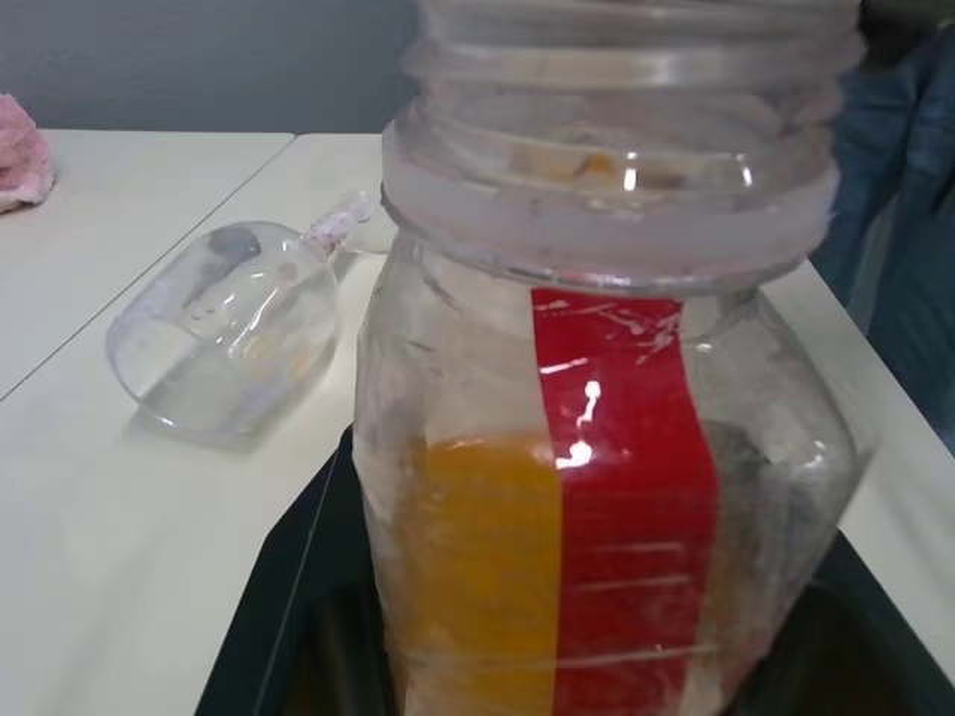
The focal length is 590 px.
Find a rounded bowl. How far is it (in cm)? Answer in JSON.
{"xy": [232, 334], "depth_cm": 24.6}
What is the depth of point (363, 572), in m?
0.061
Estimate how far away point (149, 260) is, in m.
0.374
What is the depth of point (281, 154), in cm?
52.5
